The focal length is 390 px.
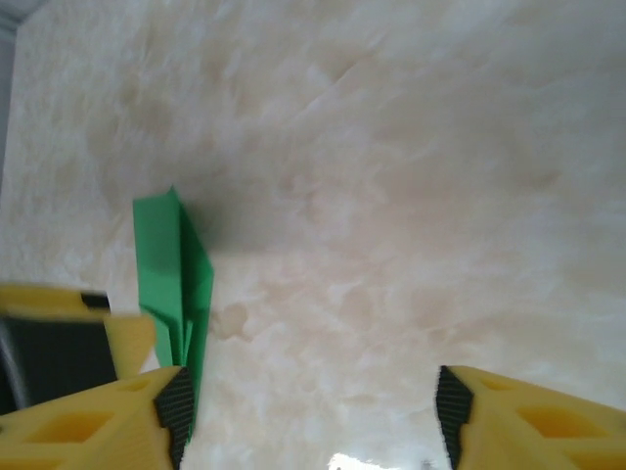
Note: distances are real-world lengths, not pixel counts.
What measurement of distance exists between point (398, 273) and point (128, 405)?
166 millimetres

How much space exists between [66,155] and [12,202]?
0.554 ft

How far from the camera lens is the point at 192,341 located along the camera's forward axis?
0.303 metres

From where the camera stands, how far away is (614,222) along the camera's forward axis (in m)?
0.163

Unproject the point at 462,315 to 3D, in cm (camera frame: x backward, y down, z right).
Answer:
(-19.4, 3.9, 7.5)

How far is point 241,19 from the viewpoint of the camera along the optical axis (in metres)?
0.311

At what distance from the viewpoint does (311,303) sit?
0.246 metres

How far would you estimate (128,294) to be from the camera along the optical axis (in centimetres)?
36.4

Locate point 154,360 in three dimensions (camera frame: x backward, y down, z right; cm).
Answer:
(-32.5, 10.3, -13.5)

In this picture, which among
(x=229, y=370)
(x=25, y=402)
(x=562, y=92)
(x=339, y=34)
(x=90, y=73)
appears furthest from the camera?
(x=90, y=73)

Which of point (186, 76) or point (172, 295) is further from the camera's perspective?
point (186, 76)

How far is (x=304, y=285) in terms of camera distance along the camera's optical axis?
9.87 inches

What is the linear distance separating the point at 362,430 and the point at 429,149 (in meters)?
0.163

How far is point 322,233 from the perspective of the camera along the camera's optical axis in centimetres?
24.7

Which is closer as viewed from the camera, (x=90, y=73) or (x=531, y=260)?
(x=531, y=260)

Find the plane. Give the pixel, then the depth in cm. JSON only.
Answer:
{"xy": [171, 269], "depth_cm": 29.7}

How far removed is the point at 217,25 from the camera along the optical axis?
327 mm

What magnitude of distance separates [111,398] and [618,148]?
0.206 meters
